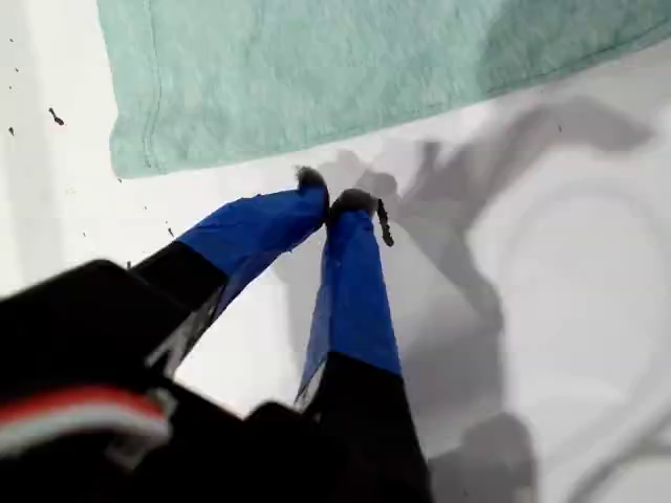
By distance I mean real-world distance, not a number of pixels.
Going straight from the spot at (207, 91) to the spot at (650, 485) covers 207 millimetres.
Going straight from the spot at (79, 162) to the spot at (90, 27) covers 62 millimetres.
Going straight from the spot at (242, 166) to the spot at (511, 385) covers 130 millimetres.
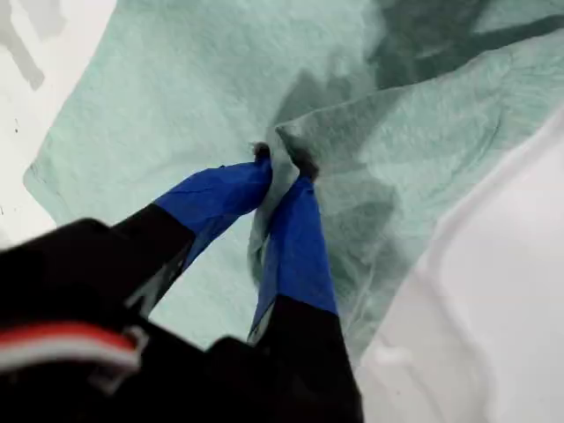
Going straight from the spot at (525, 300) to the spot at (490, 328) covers 22 millimetres.
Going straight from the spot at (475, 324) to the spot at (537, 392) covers 43 millimetres.
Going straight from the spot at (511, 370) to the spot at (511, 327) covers 24 millimetres.
